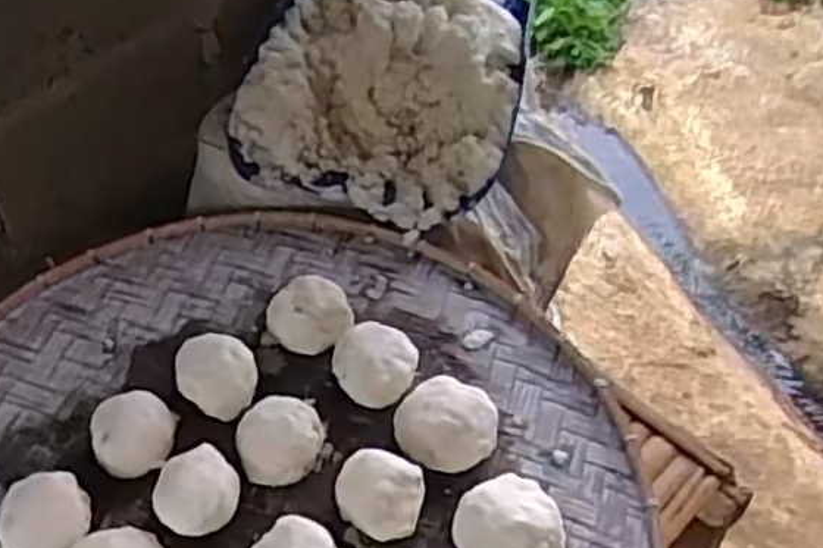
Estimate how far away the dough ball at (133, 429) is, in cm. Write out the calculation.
Edges: (132, 390), (132, 479)
Actual size ≈ 8.4 cm
Apparent size = 479 - 390 = 89 px
Focal length ≈ 950 px
Depth = focal length × actual size / apparent size = 950 × 8.4 / 89 = 89.7 cm
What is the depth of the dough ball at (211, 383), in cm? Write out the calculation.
Edges: (218, 333), (218, 421)
Actual size ≈ 8.5 cm
Apparent size = 421 - 333 = 88 px
Depth = focal length × actual size / apparent size = 950 × 8.5 / 88 = 91.8 cm
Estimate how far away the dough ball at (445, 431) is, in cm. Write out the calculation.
Edges: (392, 425), (499, 425)
Actual size ≈ 9.9 cm
Apparent size = 499 - 392 = 107 px
Depth = focal length × actual size / apparent size = 950 × 9.9 / 107 = 87.9 cm
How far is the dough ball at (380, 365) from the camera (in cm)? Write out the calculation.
Edges: (373, 321), (373, 410)
Actual size ≈ 8.6 cm
Apparent size = 410 - 321 = 89 px
Depth = focal length × actual size / apparent size = 950 × 8.6 / 89 = 91.8 cm
